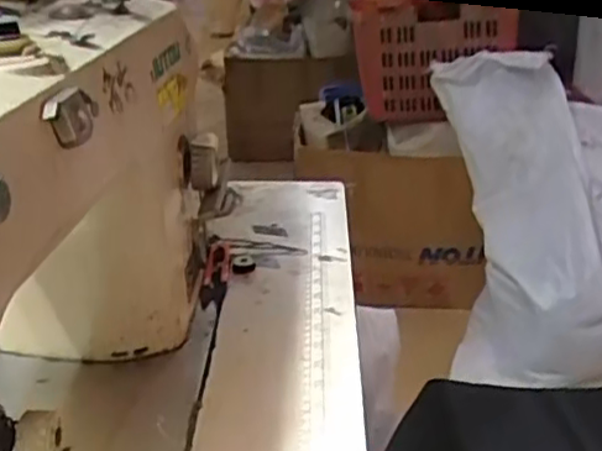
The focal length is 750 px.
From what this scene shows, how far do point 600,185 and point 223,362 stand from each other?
1.18 m

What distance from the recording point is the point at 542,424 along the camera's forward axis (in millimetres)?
903

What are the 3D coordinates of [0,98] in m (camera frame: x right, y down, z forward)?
(-0.139, -0.059, 0.355)

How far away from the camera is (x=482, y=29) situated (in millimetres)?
1518

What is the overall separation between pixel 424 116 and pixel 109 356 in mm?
1136

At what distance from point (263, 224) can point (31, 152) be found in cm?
40.9

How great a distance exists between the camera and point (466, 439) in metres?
0.88

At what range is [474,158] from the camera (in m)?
1.57

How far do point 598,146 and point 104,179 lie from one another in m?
1.34

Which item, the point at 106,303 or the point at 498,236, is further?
the point at 498,236

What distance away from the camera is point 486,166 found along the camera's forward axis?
1.55 meters

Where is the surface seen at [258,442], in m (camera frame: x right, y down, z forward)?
(-0.027, 0.139, 0.481)

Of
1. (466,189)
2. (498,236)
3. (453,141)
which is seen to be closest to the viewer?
(498,236)

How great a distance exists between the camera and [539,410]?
3.026ft

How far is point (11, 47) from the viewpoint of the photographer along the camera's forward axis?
382 mm

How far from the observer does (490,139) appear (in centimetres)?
154.5

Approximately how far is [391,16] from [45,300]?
1.13 metres

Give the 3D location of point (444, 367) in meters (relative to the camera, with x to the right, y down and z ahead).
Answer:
(0.327, 0.324, 1.692)

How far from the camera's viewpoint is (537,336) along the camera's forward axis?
1.45 meters

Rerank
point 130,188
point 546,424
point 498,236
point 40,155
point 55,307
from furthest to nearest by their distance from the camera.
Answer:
point 498,236
point 546,424
point 55,307
point 130,188
point 40,155

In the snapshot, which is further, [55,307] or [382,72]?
[382,72]

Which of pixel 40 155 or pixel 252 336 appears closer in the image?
pixel 40 155

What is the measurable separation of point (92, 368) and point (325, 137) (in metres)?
1.16
